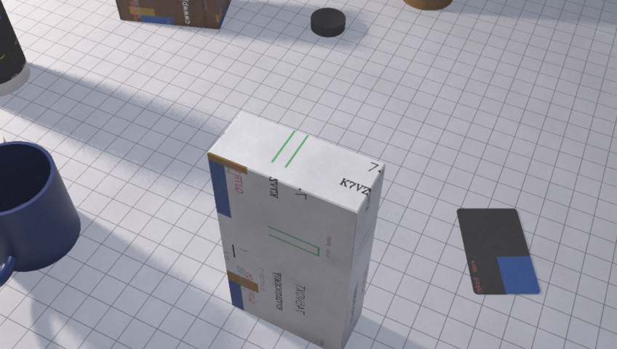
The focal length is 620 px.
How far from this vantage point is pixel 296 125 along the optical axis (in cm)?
61.7

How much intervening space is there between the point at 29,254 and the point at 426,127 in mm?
378

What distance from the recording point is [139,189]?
1.842 ft

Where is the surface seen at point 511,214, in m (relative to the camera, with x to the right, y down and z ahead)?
(0.180, 0.036, 0.547)

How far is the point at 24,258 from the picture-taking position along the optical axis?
0.49 m

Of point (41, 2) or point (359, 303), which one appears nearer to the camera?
point (359, 303)

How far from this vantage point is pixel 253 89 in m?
0.65

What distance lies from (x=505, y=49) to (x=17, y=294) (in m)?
0.55

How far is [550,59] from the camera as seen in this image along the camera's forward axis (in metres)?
0.69

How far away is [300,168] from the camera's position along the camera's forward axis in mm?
344

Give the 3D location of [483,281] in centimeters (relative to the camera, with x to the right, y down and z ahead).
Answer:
(14.2, 8.7, 50.2)

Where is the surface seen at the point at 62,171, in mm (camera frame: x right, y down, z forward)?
(-228, -2, 574)

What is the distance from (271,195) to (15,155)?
0.874 ft

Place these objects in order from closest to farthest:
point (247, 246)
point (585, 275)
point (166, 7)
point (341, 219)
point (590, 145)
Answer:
point (341, 219), point (247, 246), point (585, 275), point (590, 145), point (166, 7)

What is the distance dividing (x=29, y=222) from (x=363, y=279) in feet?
0.83

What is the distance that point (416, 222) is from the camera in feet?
1.78

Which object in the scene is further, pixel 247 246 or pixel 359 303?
pixel 359 303

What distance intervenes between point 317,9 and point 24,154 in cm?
37.2

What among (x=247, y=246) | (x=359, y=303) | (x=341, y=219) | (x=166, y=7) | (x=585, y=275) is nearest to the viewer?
(x=341, y=219)

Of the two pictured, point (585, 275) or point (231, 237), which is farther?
point (585, 275)

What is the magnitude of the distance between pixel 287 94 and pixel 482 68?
0.716 ft

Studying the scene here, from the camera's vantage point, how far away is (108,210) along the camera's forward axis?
54.5 centimetres

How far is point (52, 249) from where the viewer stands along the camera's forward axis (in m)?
0.50
